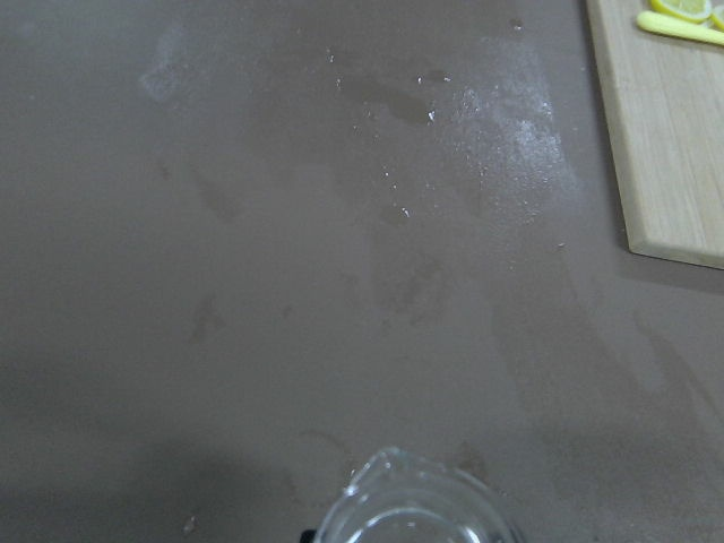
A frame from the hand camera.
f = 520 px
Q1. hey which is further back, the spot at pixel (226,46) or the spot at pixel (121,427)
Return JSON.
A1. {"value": "spot at pixel (226,46)"}

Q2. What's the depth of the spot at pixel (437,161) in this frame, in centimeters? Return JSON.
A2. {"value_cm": 35.3}

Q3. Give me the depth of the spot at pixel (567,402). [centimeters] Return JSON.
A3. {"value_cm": 28.4}

